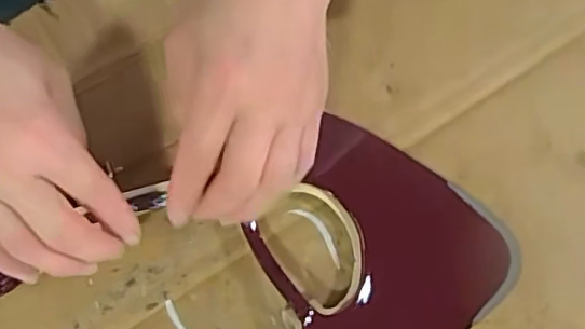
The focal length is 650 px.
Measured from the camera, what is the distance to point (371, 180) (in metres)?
0.38

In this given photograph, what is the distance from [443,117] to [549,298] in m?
0.12

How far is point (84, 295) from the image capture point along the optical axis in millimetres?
359

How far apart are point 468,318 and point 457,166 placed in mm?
88

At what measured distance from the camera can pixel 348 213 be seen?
369 mm

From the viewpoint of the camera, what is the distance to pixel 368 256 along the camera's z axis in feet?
1.19

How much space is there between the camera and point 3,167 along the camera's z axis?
279 mm

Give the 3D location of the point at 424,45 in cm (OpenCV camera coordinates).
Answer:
(7.9, -7.0, 40.0)

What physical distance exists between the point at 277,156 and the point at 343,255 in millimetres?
93

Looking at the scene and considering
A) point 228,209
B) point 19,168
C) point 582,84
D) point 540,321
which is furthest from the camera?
point 582,84

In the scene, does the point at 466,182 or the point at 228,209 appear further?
the point at 466,182

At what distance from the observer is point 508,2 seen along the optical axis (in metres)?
0.41

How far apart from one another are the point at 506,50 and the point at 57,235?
0.28 m

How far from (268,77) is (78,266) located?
134 millimetres

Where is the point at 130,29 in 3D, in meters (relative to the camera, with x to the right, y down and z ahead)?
(-0.096, -0.079, 0.384)

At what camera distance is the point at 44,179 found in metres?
0.29

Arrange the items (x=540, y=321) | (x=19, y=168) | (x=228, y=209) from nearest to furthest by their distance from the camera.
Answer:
1. (x=19, y=168)
2. (x=228, y=209)
3. (x=540, y=321)

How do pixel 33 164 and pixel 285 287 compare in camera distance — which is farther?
pixel 285 287

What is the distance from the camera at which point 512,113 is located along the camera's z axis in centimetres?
39.5

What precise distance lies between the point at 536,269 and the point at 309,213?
131 mm

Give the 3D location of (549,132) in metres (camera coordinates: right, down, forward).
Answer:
(0.151, -0.018, 0.391)

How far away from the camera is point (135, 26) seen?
0.38 meters

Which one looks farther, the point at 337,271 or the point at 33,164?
the point at 337,271
